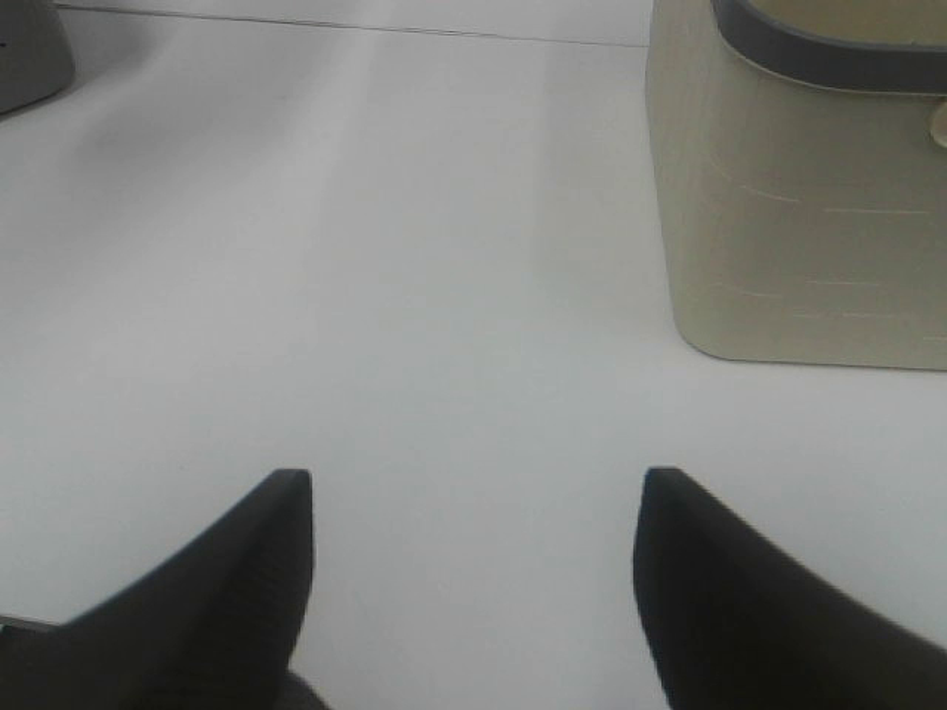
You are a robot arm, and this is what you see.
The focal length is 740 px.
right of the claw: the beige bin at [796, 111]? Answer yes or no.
yes
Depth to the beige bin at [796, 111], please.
~30.4 centimeters
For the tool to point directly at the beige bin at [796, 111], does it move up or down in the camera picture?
up
